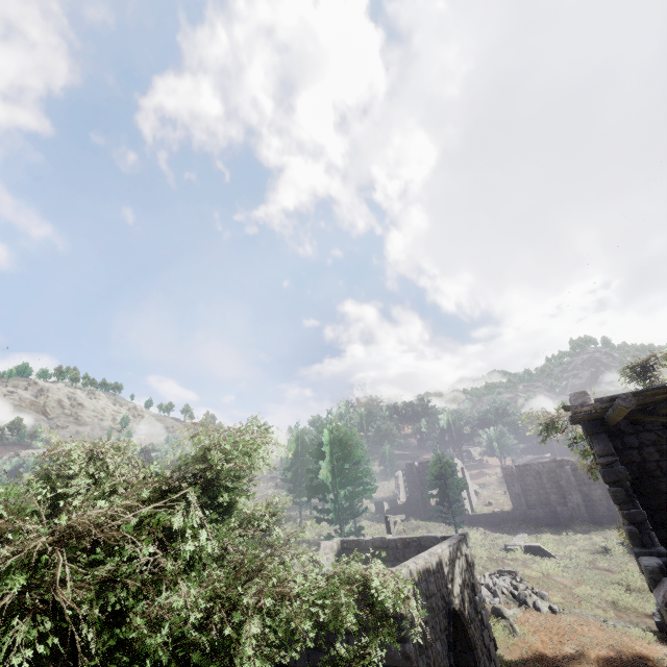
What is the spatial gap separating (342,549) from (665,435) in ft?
40.6

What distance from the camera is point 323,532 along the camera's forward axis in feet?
116

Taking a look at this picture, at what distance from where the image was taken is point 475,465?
7556cm

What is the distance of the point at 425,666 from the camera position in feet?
25.0

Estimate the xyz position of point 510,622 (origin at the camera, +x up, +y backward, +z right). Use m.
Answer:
(-13.03, -15.03, 7.96)

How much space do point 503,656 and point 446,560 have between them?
6.82m

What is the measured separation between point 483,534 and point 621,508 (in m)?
28.4

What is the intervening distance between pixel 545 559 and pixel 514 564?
343 cm

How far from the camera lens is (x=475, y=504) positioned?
41219mm

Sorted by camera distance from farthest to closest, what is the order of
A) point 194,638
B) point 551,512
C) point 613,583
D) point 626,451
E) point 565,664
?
point 551,512 > point 613,583 > point 565,664 > point 626,451 > point 194,638

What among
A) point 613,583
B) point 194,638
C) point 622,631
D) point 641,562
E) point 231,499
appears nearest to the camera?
point 194,638

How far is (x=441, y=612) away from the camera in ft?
29.4

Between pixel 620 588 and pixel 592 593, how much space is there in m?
1.46

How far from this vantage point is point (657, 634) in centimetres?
1511

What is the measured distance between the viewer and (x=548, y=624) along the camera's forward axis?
15.1 metres

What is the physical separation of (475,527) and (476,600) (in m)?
26.9

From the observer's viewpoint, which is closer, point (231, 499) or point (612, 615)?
point (231, 499)

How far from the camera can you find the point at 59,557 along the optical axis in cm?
243

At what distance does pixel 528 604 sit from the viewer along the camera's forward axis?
17062 millimetres

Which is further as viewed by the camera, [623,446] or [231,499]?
[623,446]

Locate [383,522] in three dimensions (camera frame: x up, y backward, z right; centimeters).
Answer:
(-2125, -3747, 556)

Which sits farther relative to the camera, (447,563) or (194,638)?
(447,563)

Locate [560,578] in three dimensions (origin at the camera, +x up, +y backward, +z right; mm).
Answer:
(-15397, -20922, 14220)
